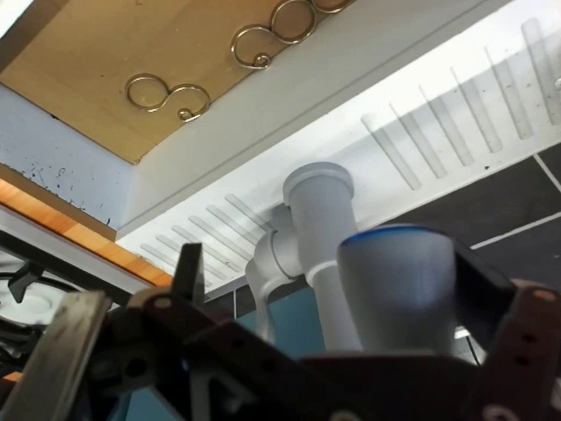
[request] Need the closer of the point at 544,122 and the point at 276,70 to the camera. Reply in plain English.
[reply] the point at 544,122
[request] I'd like the distance from the camera to the point at 196,71. Reply in plain English.
[reply] I'd estimate 35.0 centimeters.
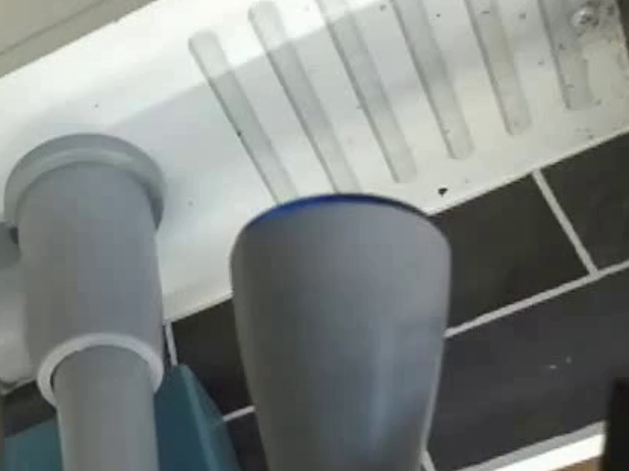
[request] I'd like the distance from the camera to the point at 514,224. Reply in plain English.
[reply] I'd estimate 36.2 centimeters.
